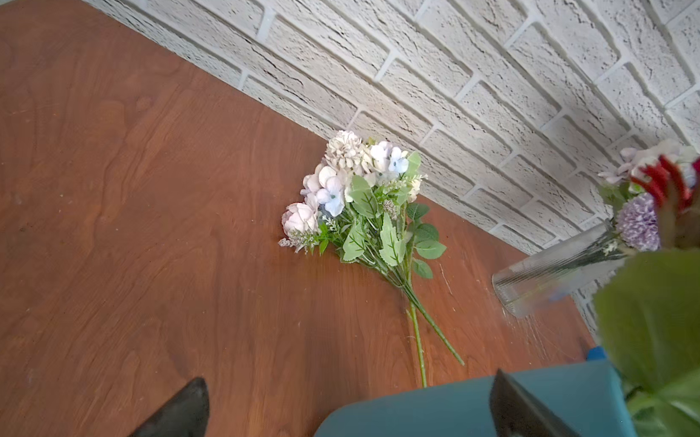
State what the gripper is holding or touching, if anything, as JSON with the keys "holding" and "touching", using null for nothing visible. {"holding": null, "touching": null}
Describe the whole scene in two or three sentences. A bunch of pale flowers with green leaves and stems lies on a reddish-brown wood-grain surface beside a white brick-patterned wall. To the right stands a clear vase with purple, white and red flowers, and a large green leaf is close to the camera. A blue-teal object with a rounded corner and two dark gripper tips show along the bottom edge.
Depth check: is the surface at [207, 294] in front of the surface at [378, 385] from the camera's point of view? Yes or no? Yes.
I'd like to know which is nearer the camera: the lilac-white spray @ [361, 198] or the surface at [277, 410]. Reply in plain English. Of the lilac-white spray @ [361, 198] and the surface at [277, 410], the one in front from the camera's view is the surface at [277, 410].
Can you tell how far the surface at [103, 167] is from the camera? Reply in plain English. The depth at the surface at [103, 167] is 26.6 cm.
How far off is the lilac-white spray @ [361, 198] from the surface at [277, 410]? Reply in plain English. distance from the surface at [277, 410] to the lilac-white spray @ [361, 198] is roughly 20.9 cm
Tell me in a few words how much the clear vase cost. Can't tell from the photo.
